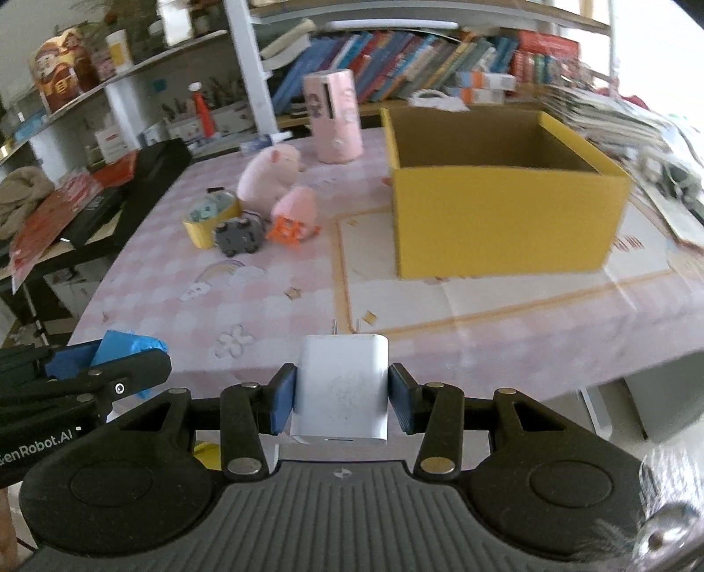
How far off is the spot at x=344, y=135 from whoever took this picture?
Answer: 521 mm.
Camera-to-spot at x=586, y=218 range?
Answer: 242 mm.
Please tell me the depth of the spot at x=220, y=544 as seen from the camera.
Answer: 36 mm.
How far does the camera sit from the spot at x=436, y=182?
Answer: 245 mm.
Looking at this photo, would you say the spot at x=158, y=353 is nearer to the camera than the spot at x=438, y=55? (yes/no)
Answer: Yes.
